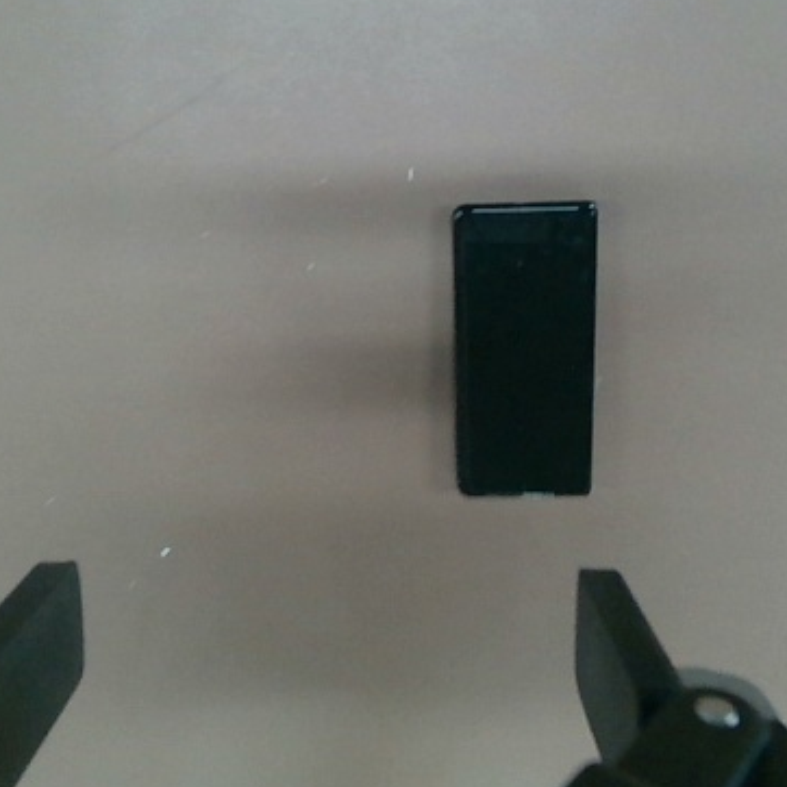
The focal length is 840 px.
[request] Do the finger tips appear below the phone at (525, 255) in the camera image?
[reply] Yep.
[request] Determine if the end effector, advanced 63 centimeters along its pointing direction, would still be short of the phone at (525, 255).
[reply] Nope.
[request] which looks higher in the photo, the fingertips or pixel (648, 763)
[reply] The fingertips.
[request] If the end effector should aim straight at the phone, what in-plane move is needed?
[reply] Right: 7.8 centimeters / up: 4.3 centimeters.
